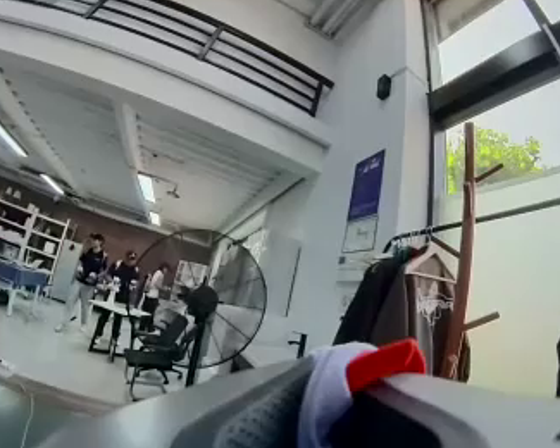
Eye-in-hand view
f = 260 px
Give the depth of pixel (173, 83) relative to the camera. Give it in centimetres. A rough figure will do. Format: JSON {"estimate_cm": 199}
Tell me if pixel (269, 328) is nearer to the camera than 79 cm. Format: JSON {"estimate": false}
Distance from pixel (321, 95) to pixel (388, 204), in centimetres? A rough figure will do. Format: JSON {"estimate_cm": 213}
